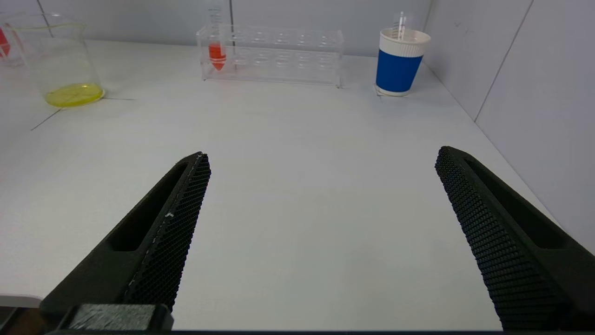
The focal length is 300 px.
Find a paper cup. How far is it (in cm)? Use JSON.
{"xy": [401, 52], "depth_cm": 45.0}
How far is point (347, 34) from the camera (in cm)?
64.5
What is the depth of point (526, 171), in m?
0.344
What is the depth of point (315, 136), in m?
0.394
